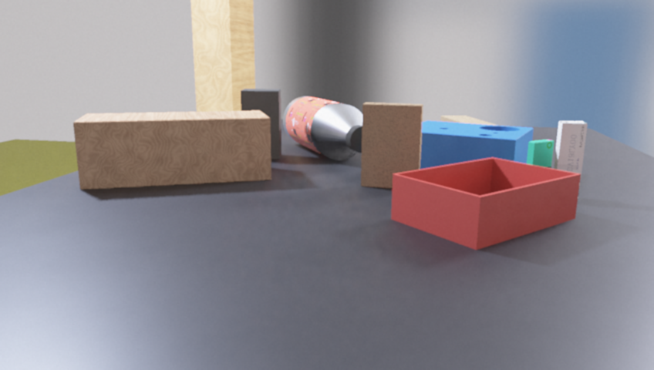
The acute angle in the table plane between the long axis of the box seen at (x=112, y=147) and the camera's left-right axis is 15 degrees.
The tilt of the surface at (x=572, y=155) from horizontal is 90 degrees.
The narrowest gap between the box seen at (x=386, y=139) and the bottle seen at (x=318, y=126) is 62 mm.
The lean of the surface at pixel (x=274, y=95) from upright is 0 degrees.
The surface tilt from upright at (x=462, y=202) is 0 degrees.
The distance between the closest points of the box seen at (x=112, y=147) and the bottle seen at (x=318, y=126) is 68 mm.
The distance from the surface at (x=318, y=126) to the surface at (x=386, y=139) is 142 mm.
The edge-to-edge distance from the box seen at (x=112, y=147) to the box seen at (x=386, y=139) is 93 mm.
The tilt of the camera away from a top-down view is 76 degrees.
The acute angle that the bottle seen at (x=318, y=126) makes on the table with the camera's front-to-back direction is 22 degrees.
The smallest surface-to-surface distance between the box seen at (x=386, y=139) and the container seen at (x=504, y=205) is 53 mm.
